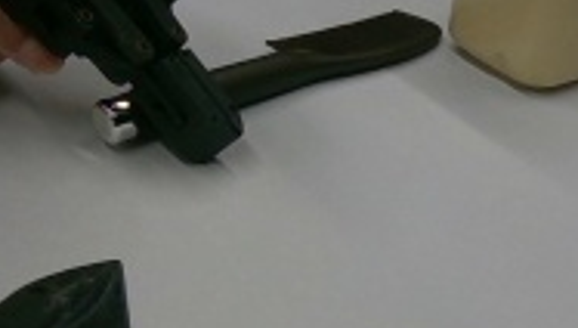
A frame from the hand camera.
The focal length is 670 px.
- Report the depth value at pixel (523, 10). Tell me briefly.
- 32.8 cm, roughly.
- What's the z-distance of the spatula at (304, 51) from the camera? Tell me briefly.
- About 36.1 cm from the camera.
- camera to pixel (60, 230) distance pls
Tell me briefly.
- Somewhere near 25.2 cm.
